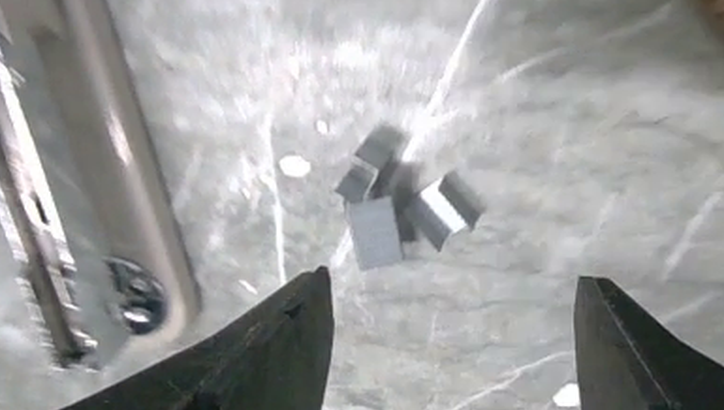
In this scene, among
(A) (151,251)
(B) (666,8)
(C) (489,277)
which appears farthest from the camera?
(A) (151,251)

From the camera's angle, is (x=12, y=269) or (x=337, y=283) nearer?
(x=337, y=283)

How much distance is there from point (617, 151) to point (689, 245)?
0.109 ft

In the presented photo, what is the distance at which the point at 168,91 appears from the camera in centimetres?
23.4

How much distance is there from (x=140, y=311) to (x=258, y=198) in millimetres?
55

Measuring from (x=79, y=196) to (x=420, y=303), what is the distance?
98mm

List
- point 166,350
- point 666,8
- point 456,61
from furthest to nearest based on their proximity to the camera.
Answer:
point 166,350
point 456,61
point 666,8

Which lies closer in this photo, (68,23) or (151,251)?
(68,23)

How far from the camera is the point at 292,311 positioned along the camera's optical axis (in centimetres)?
12.0

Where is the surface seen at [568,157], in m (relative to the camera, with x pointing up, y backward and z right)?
(0.012, -0.207, 0.054)

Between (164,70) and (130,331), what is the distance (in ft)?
0.255

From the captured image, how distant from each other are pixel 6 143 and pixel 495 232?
0.129m

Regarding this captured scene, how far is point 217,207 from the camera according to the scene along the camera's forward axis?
24.8 cm

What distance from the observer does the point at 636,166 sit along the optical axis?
202 mm

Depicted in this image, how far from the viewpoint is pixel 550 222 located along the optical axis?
0.711ft

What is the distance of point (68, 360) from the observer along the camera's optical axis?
0.797 ft

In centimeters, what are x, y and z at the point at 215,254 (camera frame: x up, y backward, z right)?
(-1.5, -25.6, -4.3)

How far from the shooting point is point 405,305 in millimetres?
244

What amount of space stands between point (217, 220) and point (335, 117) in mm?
53

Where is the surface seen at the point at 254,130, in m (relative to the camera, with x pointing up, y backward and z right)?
(0.021, -0.232, -0.028)

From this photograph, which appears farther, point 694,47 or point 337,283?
point 337,283

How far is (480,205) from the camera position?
22.1 centimetres

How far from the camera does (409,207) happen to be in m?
0.228
